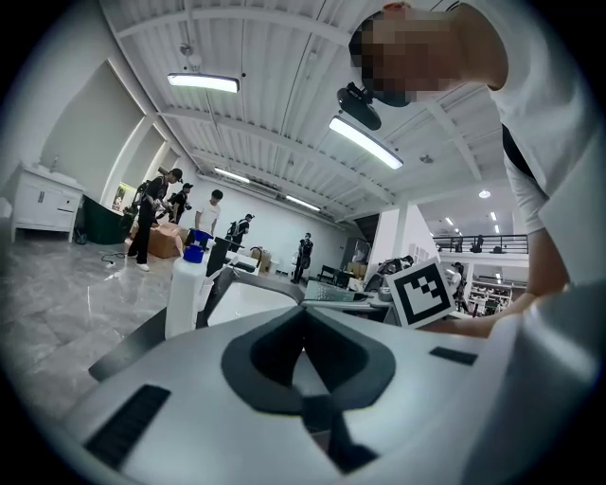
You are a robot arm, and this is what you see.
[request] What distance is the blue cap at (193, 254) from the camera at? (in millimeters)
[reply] 191
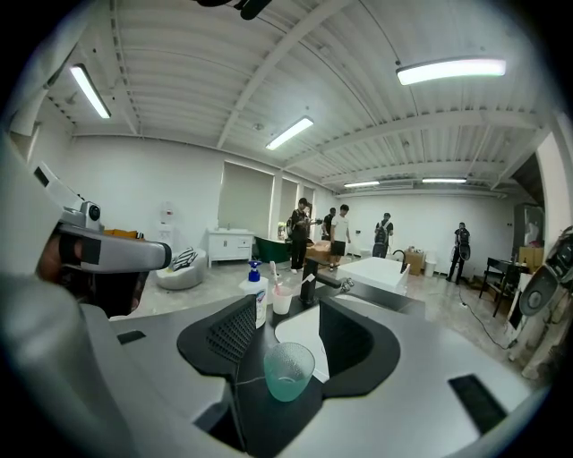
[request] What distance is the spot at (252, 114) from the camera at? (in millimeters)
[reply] 1845
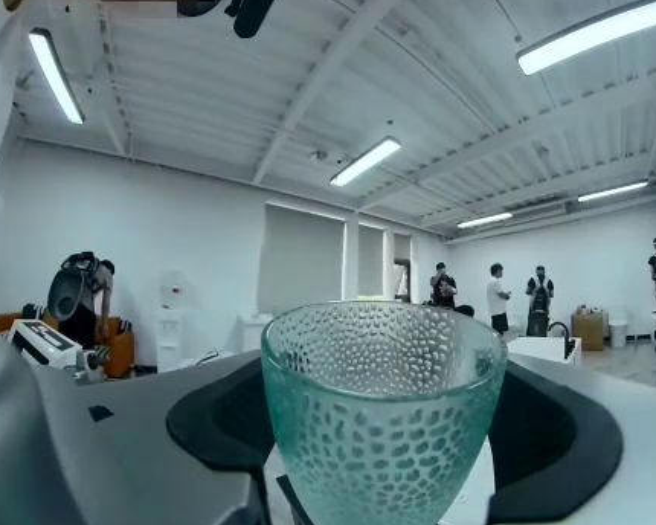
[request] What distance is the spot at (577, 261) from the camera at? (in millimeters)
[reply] 2505
